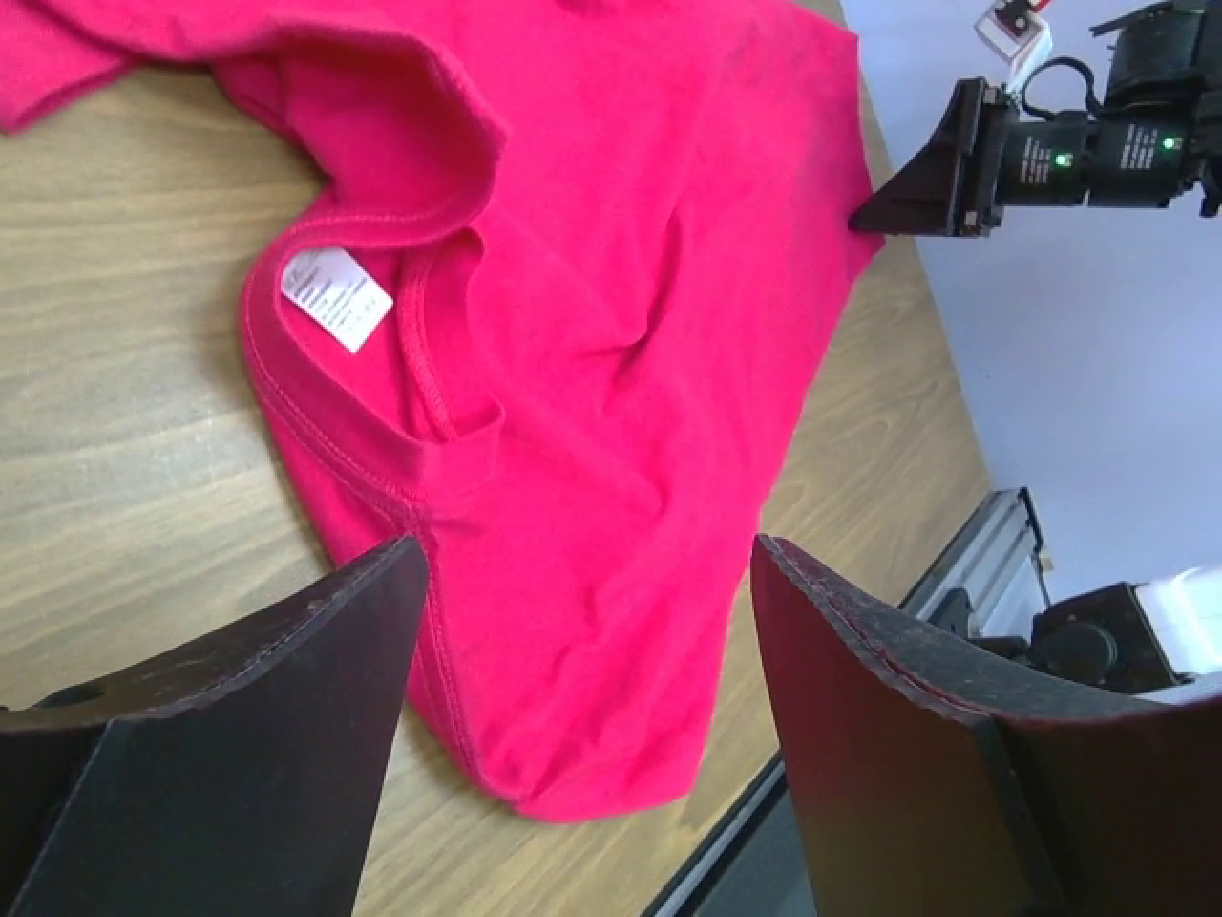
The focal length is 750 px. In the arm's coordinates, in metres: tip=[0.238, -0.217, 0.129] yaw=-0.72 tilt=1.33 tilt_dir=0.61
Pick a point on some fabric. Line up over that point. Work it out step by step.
Fabric: pixel (596, 195)
Where the gripper would land: (327, 615)
Error right in the image ≈ 0.101 m
Error up in the image ≈ 0.207 m
Image right, in the arm's axes = (cos(yaw), sin(yaw)) = (cos(-0.72), sin(-0.72)) = (0.752, -0.659)
Image up, in the arm's axes = (-sin(yaw), cos(yaw)) = (0.659, 0.752)
Move = error right * image right + error up * image up = 0.101 * (0.752, -0.659) + 0.207 * (0.659, 0.752) = (0.212, 0.089) m
Goal = tip + move = (0.238, -0.217) + (0.212, 0.089) = (0.450, -0.128) m
Distance to move = sqrt(0.212^2 + 0.089^2) = 0.230 m
Lined up before the move (within 0.02 m)? 0.230 >= 0.02, so no
